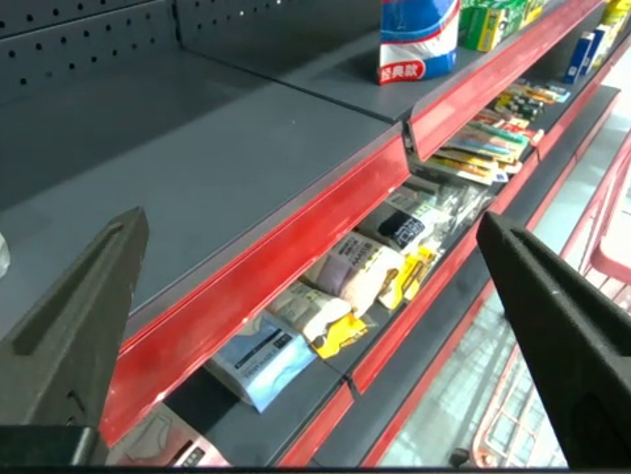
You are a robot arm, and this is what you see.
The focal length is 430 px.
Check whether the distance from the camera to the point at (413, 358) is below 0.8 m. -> no
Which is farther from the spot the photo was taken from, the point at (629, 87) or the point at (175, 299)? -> the point at (629, 87)
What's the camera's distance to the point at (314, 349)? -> around 0.691 m
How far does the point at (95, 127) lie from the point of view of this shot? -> around 0.373 m
